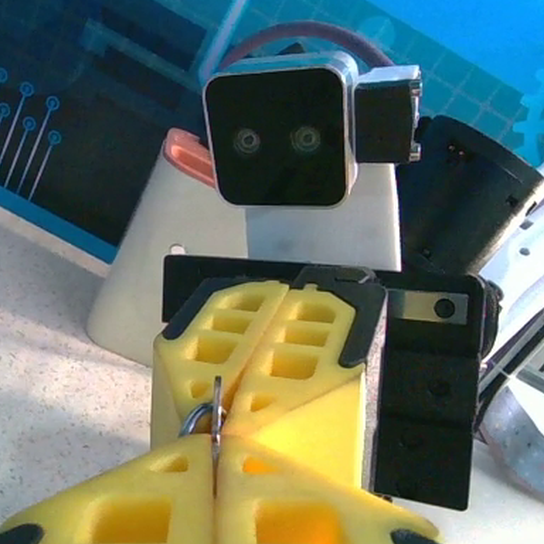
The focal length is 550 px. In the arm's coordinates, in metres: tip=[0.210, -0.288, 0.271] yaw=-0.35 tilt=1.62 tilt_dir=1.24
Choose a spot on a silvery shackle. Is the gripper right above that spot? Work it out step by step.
Silvery shackle: at (196, 417)
Going straight down, the gripper lands: below the picture
Error right in the picture ≈ -0.003 m
Error up in the picture ≈ 0.014 m
Picture right, in the arm's axes = (cos(yaw), sin(yaw)) = (cos(-0.35), sin(-0.35)) = (0.939, -0.343)
Picture up, in the arm's axes = (-sin(yaw), cos(yaw)) = (0.343, 0.939)
Move = error right × picture right + error up × picture up = -0.003 × (0.939, -0.343) + 0.014 × (0.343, 0.939) = (0.002, 0.014) m
Goal = tip + move = (0.210, -0.288) + (0.002, 0.014) = (0.212, -0.274) m
Distance to move = √(0.002² + 0.014²) = 0.014 m
Lined up (within 0.02 m)? 0.014 < 0.02, so yes
